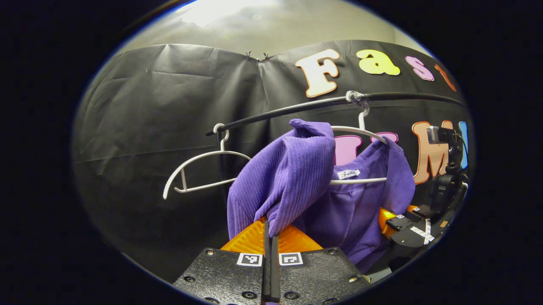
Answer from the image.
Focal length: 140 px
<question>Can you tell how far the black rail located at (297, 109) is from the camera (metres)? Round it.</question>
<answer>0.26 m</answer>
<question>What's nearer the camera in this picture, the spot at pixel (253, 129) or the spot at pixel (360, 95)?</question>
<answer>the spot at pixel (360, 95)</answer>
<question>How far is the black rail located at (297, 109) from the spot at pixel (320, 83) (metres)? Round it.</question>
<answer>0.49 m</answer>
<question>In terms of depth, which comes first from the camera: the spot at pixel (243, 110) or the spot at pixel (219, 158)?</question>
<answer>the spot at pixel (219, 158)</answer>
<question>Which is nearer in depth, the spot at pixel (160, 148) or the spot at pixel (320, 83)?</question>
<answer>the spot at pixel (160, 148)</answer>
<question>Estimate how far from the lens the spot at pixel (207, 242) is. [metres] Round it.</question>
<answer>0.40 m</answer>
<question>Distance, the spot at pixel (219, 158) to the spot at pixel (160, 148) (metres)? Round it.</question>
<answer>0.21 m</answer>
